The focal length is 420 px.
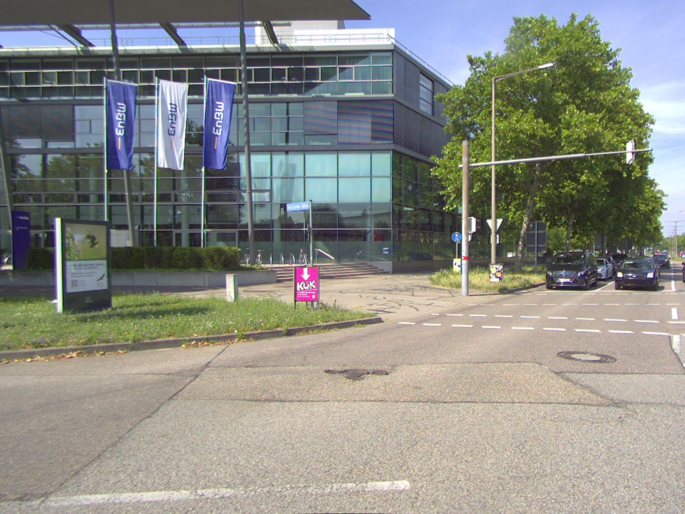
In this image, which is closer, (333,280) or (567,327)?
(567,327)

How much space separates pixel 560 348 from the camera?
7.29 metres

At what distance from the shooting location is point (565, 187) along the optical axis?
35106 mm

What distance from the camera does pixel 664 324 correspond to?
31.2ft

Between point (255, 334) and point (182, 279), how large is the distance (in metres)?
12.3

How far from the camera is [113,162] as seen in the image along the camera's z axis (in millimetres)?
23170

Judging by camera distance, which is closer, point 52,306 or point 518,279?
point 52,306

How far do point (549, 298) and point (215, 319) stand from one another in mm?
12101

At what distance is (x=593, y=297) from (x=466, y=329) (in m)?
9.30

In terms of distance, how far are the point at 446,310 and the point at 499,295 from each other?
5326 millimetres

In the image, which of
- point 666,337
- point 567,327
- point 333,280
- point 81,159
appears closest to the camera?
point 666,337

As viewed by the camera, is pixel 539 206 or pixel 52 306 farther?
pixel 539 206

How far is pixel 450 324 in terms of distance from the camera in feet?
33.0

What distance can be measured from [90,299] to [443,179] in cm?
1969

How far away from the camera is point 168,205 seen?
130ft

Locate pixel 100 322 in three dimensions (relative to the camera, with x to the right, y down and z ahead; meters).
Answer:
(-4.99, 1.30, 8.76)

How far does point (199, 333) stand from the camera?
838cm

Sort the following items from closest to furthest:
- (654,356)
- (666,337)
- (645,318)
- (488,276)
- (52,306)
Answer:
(654,356) → (666,337) → (645,318) → (52,306) → (488,276)

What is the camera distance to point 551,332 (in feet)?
28.7

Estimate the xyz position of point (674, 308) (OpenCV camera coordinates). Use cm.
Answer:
(990, 147, 1241)

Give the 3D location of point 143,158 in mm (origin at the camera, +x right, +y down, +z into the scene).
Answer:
(-16054, -7623, 34325)

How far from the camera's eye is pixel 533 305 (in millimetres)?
13408

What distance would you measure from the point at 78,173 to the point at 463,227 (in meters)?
37.3
